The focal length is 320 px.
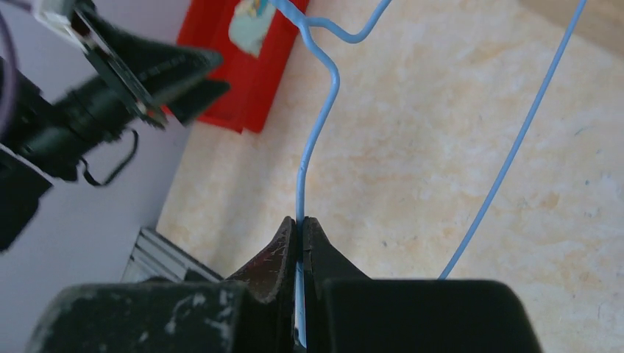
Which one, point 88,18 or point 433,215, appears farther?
point 433,215

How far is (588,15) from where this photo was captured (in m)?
0.321

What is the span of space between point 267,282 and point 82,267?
0.780 metres

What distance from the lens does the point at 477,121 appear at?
0.405 m

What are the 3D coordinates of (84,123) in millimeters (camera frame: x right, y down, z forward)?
(-222, -54, 308)

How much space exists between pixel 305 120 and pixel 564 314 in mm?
433

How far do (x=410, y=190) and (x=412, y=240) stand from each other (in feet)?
0.220

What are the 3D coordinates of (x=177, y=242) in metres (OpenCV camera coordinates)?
(-0.284, 0.134, 0.668)

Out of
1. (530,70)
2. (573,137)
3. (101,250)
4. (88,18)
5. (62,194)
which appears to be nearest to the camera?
(88,18)

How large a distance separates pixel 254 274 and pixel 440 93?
1.413 feet

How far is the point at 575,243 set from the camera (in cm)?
32.7

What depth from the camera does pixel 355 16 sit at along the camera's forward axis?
1.804ft

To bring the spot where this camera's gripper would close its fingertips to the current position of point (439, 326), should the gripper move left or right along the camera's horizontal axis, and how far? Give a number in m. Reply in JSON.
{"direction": "right", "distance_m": 0.016}

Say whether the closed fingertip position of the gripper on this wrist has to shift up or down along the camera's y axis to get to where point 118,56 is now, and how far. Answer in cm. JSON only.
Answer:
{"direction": "up", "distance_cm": 12.9}

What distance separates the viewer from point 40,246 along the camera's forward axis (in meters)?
0.601

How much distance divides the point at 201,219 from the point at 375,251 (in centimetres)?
37.5

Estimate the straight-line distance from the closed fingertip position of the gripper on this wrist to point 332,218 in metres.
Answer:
0.340

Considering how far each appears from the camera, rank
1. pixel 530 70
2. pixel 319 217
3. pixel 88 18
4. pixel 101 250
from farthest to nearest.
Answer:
pixel 101 250, pixel 319 217, pixel 530 70, pixel 88 18

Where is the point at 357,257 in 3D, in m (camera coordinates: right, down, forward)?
(0.065, 0.111, 0.450)

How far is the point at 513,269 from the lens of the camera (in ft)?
1.148

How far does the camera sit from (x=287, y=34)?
1.902 ft

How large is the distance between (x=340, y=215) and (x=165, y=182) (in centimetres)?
50.1

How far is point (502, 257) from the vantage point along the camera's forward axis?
0.358 meters

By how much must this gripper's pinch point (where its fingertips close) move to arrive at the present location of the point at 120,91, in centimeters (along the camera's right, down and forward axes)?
(-17.3, -10.1, 14.2)

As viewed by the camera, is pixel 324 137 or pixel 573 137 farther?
pixel 324 137

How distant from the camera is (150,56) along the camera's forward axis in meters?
0.289
